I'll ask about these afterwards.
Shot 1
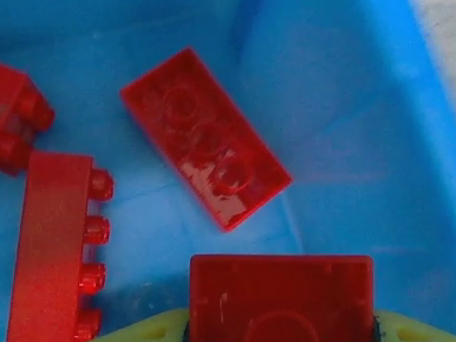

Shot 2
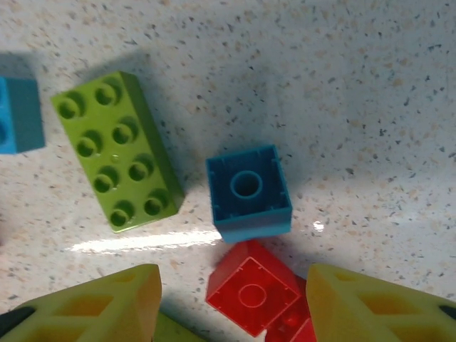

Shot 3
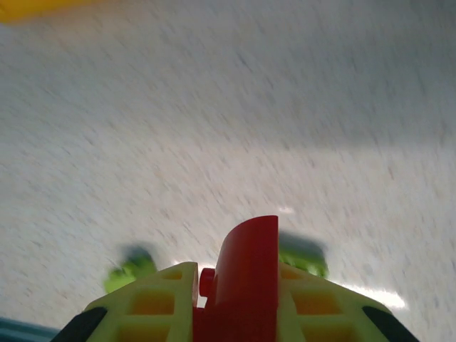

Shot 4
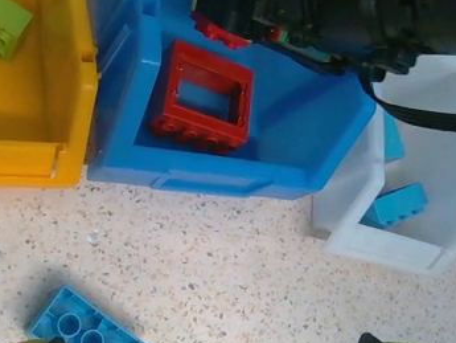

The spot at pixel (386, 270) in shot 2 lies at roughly 14.7 centimeters from the camera.
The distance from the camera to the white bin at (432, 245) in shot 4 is 40.7 centimeters.
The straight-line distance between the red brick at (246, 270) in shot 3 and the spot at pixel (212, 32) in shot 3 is 20.2 centimeters.
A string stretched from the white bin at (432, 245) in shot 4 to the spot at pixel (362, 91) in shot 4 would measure 16.2 centimeters.
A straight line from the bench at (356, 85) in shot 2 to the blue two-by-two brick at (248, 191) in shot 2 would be 6.9 centimeters long.
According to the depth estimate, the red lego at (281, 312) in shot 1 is 7.6 centimeters from the camera.
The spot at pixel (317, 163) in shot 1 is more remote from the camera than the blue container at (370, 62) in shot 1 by 4.9 centimeters.
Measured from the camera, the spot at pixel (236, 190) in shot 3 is 22.4 centimeters away.
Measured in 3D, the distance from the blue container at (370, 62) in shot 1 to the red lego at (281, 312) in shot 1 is 5.6 centimeters.
